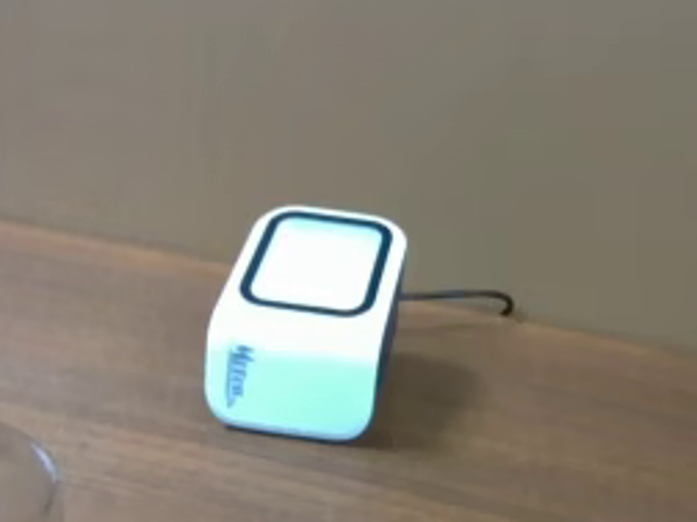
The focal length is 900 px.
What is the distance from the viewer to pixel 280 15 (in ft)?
2.05

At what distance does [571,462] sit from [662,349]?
0.17 meters

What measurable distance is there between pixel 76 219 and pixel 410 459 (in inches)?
15.50

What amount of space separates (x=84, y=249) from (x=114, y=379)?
0.21 metres

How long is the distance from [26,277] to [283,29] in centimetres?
24.4

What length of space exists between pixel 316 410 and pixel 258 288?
73 mm

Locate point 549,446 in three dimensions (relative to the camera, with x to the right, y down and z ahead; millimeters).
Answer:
(110, 102, 478)

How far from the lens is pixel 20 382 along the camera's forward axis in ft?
1.71

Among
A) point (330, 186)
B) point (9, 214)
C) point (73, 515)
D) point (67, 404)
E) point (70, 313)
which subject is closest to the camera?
point (73, 515)

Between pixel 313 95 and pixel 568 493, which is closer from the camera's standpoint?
pixel 568 493

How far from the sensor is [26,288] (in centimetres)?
64.3

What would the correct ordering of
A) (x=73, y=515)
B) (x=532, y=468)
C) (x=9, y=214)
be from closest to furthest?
(x=73, y=515) < (x=532, y=468) < (x=9, y=214)

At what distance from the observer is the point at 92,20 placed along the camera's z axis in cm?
67.8

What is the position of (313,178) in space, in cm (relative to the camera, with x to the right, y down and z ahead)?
(-2.1, -5.8, 65.7)

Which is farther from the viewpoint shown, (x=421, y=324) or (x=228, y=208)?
(x=228, y=208)

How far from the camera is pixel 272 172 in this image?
667 millimetres

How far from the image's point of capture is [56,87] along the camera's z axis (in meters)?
0.71

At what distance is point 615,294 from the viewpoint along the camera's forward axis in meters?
0.60

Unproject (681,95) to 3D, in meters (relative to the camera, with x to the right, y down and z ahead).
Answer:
(0.208, -0.104, 0.544)

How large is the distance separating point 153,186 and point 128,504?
0.33 m

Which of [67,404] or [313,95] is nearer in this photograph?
[67,404]

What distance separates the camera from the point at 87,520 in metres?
0.41

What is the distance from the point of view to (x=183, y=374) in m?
0.54
